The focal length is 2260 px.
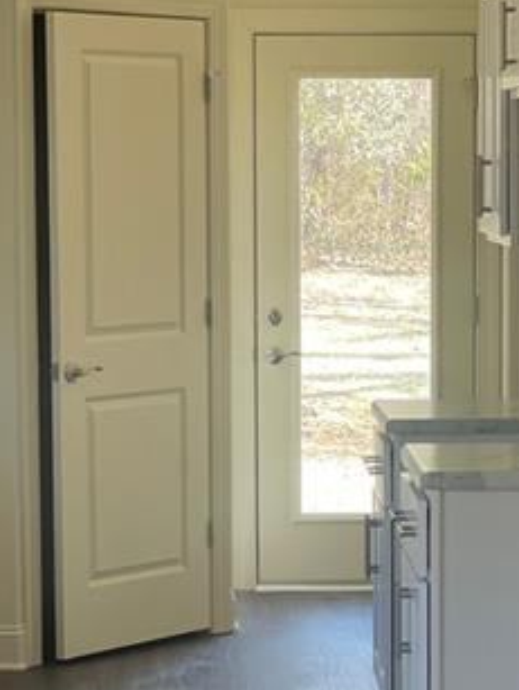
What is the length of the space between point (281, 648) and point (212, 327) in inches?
43.6

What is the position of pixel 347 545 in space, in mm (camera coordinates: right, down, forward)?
(334, 764, 8640)

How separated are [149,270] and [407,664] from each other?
247 cm

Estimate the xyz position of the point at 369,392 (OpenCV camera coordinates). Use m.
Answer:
(0.42, 0.18, 8.61)

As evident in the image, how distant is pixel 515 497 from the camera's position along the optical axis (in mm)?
4808

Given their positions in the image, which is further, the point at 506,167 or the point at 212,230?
the point at 212,230

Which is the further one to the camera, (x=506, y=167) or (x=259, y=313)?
(x=259, y=313)

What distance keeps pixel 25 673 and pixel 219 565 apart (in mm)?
875

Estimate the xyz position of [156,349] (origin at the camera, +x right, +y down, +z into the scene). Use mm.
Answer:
(-341, 16, 7523)

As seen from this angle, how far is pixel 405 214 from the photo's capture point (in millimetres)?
8591

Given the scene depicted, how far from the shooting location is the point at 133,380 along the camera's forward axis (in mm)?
7467

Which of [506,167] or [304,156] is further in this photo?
[304,156]

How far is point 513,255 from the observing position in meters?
8.26

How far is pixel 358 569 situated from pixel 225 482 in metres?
1.11

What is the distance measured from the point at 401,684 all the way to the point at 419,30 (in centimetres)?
357

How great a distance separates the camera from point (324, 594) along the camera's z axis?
857 cm

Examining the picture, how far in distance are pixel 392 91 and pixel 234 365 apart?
1.19 metres

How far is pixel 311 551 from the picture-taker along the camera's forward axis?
28.4 ft

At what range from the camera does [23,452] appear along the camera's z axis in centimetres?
729

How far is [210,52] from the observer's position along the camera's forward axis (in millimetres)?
7630

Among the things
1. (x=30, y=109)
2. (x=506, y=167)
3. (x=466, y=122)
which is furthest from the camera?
(x=466, y=122)

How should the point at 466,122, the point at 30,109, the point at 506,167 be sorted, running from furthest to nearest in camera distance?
the point at 466,122
the point at 30,109
the point at 506,167

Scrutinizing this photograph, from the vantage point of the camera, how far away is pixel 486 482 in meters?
4.80
